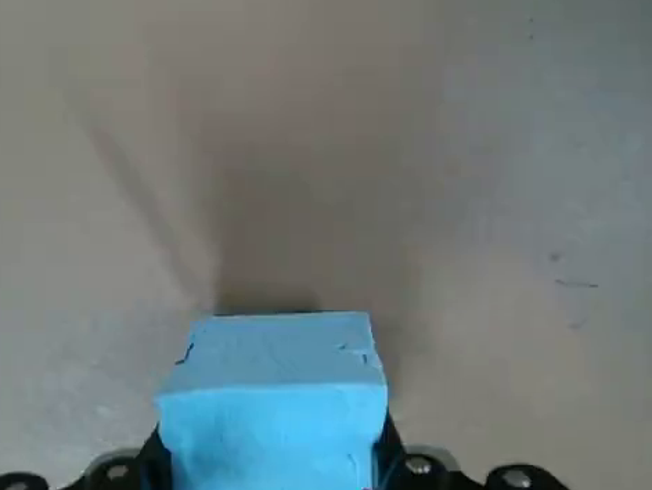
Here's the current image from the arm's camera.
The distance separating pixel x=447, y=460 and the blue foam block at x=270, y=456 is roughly 40mm.
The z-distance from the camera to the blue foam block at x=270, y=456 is 125mm.
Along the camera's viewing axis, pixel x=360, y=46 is 189mm out.
